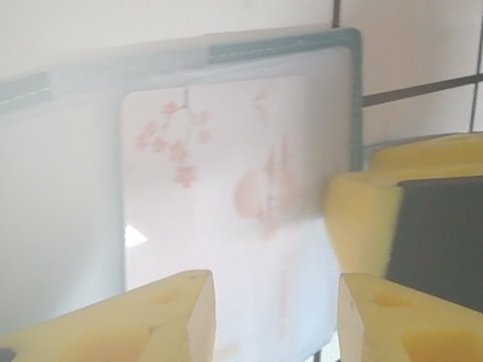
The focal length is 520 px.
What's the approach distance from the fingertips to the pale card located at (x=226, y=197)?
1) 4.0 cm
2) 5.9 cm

1

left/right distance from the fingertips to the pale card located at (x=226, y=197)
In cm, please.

left: 1.3 cm

